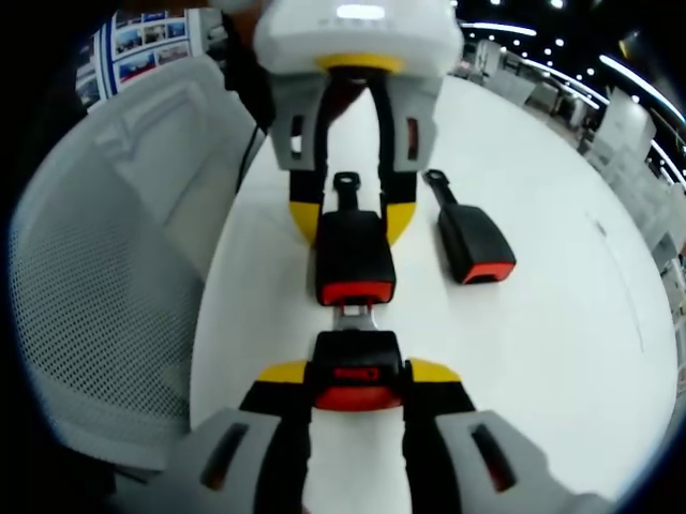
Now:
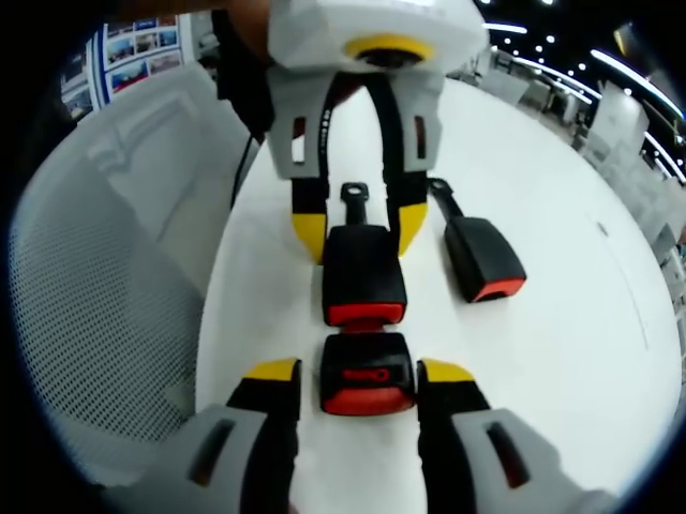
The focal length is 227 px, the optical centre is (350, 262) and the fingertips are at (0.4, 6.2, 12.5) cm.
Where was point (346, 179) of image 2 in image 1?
[341, 169]
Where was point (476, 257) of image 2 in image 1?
[466, 240]
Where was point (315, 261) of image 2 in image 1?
[310, 245]
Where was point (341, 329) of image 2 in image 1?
[333, 311]
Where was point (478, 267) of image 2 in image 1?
[468, 249]
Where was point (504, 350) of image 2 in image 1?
[493, 333]
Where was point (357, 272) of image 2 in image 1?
[349, 252]
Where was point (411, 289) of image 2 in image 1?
[402, 271]
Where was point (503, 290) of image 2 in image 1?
[492, 274]
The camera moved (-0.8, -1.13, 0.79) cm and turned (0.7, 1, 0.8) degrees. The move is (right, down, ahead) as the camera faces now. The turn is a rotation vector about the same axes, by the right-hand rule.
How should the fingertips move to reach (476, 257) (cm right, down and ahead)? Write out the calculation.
Same point in image 1: (466, 240)
Lens distortion: too large to triangulate
Depth by eye ≈ 14.4 cm
Right of the camera ≈ 9.0 cm
Down from the camera ≈ -0.4 cm
Offset = (right, down, depth) - fingertips = (9.0, -0.4, 14.4) - (0.4, 6.2, 12.5) = (8.6, -6.6, 1.9) cm
Between the fingers? no
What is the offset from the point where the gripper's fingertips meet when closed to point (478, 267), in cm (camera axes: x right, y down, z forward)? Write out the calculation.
Same point in image 1: (468, 249)
Lens distortion: too large to triangulate
Depth by eye ≈ 13.9 cm
Right of the camera ≈ 8.9 cm
Down from the camera ≈ 0.3 cm
Offset = (right, down, depth) - fingertips = (8.9, 0.3, 13.9) - (0.4, 6.2, 12.5) = (8.5, -5.9, 1.4) cm
Between the fingers? no
